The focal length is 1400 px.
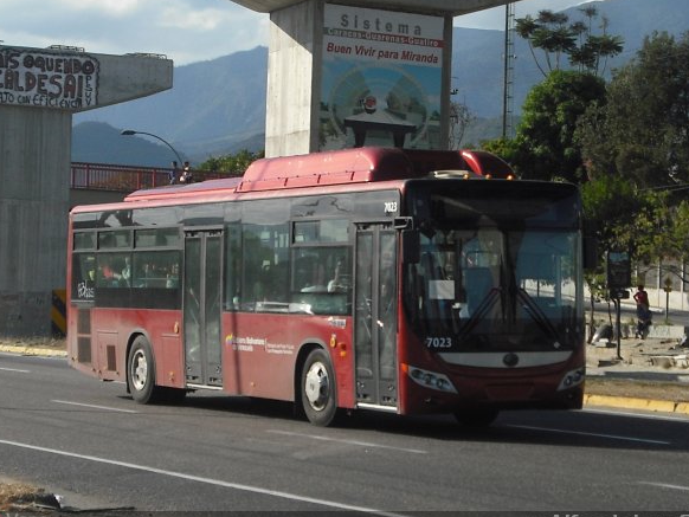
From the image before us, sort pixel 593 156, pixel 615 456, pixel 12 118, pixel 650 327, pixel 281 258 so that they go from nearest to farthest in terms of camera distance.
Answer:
pixel 615 456 → pixel 281 258 → pixel 650 327 → pixel 12 118 → pixel 593 156

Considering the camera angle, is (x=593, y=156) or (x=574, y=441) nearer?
(x=574, y=441)

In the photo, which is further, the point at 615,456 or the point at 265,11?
the point at 265,11

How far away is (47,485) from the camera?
39.0 feet

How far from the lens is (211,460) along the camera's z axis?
13660 mm

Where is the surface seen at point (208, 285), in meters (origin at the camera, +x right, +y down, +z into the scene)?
(-1.86, 0.37, 19.14)

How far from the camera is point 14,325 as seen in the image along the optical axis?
47575 millimetres

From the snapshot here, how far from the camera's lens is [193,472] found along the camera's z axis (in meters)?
12.8

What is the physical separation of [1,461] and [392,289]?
15.5 feet

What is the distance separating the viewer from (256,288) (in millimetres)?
18158

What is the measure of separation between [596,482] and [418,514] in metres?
2.35

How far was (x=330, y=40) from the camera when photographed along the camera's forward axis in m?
27.0

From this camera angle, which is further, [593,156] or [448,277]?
[593,156]

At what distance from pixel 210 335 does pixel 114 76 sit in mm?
30714

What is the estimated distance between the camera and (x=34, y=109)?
48.3 m

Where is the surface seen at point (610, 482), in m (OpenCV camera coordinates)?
(2.31, 1.95, 12.13)

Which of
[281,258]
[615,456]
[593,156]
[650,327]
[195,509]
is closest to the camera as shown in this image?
[195,509]

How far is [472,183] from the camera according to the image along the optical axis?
15849 mm

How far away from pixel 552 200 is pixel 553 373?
2.01 meters

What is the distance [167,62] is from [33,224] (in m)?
7.30

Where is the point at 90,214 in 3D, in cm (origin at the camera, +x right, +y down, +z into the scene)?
(-408, -70, 2242)

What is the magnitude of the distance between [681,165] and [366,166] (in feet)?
174

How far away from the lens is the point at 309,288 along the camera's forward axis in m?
17.1
